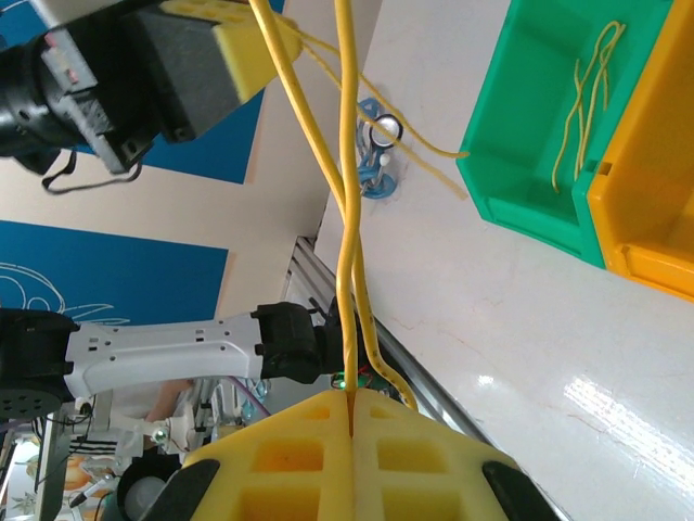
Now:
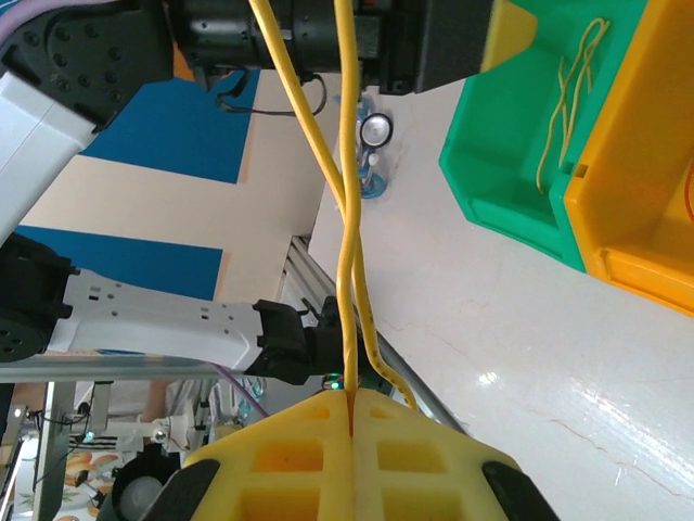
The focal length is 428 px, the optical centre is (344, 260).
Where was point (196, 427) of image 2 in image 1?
[197, 428]
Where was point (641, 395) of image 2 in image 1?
[660, 389]
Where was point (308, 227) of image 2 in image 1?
[314, 227]
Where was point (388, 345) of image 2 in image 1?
[399, 344]
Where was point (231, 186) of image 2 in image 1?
[237, 186]
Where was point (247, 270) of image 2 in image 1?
[252, 270]
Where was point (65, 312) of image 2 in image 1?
moved
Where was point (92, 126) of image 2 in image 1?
moved
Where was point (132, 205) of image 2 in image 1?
[139, 204]
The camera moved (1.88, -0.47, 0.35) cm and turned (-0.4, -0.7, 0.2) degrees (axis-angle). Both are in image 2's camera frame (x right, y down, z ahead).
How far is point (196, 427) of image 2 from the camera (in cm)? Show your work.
Same point in image 1: (197, 428)
Lens distortion: small
Without the rotation = (197, 428) rotated by (0.4, 0.7, -0.2) degrees = (204, 424)
Disparity in x = 204 − 196 = 8 px, too small to triangulate
Depth by eye ≈ 130.6 cm
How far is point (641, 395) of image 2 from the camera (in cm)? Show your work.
Same point in image 1: (660, 389)
Lens distortion: small
Without the rotation = (660, 389) rotated by (0.4, 0.7, -0.2) degrees = (668, 386)
Disparity in x = 668 − 641 = 27 px
Pixels from centre = 668 − 344 = 324 px
Depth = (focal length × move right − pixels from centre × move ahead) ÷ disparity = (428 × 1.88 − 324 × 0.35) ÷ 27 = (804.64 − 113.4) ÷ 27 = 691.24 ÷ 27 = 25.6 cm
